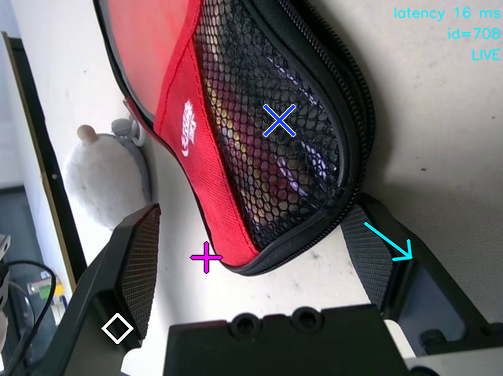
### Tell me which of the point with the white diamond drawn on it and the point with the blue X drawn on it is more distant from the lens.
Seen from the camera, of the point with the white diamond drawn on it and the point with the blue X drawn on it the further one is the point with the blue X drawn on it.

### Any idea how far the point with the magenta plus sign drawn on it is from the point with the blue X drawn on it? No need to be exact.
The Euclidean distance from the point with the magenta plus sign drawn on it to the point with the blue X drawn on it measures 151 mm.

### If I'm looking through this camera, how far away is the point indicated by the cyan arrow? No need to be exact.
In this image, the depth of the point indicated by the cyan arrow is roughly 82 mm.

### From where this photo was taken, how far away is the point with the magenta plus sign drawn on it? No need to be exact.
The depth of the point with the magenta plus sign drawn on it is 241 mm.

